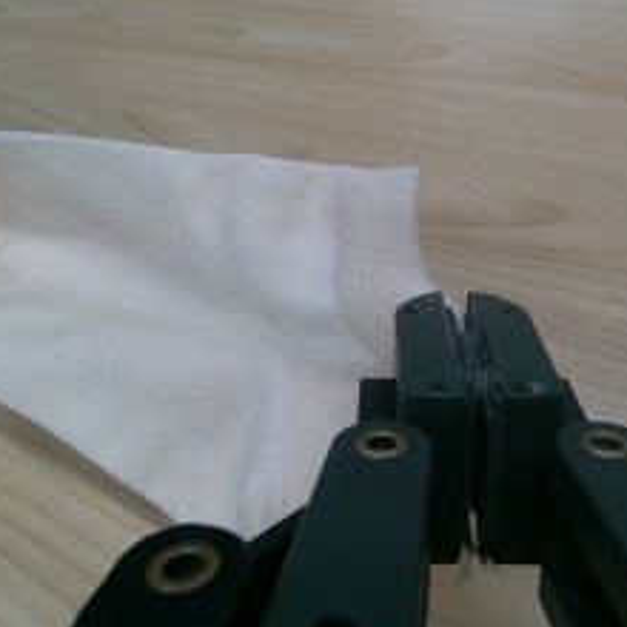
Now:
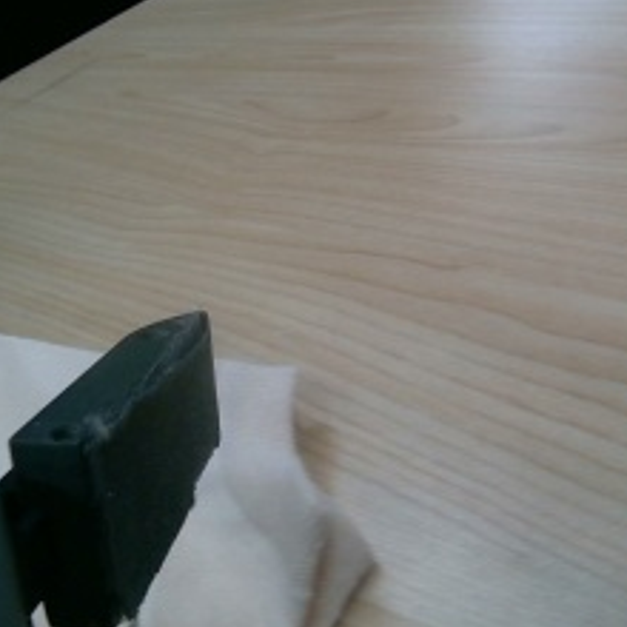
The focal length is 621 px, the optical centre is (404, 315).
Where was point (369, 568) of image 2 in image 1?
out of view
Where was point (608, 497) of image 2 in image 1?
out of view
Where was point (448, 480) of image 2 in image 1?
out of view
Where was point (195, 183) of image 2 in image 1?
hidden
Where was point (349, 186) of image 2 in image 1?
hidden
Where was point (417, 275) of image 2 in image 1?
hidden
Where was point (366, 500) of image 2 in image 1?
out of view
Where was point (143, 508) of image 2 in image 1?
on the gripper
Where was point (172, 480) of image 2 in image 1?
on the gripper
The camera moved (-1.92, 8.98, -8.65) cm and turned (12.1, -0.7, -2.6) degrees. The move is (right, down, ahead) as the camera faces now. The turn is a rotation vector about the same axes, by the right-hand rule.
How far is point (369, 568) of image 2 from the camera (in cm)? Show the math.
In image 1: out of view, so can't triangulate
Depth by eye ≈ 14.7 cm
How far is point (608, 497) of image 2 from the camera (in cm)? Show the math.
In image 1: out of view, so can't triangulate
Depth by eye ≈ 14.5 cm
